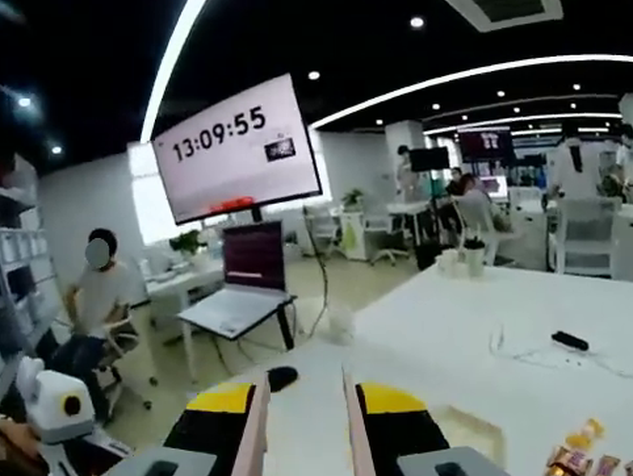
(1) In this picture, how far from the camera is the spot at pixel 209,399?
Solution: 7.7 cm
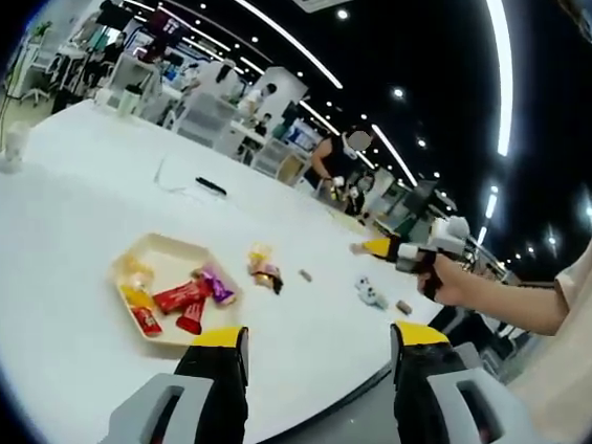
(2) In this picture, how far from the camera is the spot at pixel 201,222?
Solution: 50.4 cm
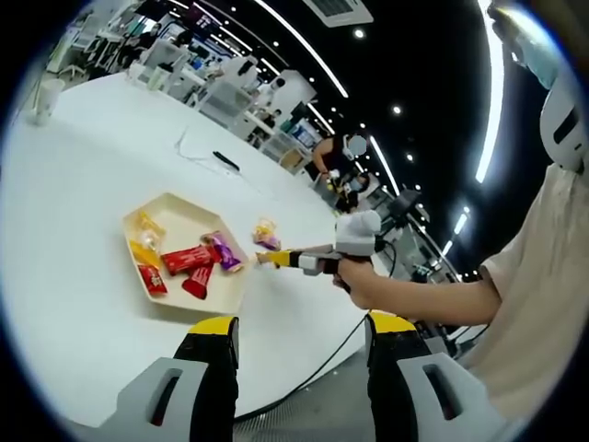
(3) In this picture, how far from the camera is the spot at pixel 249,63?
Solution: 163.4 cm
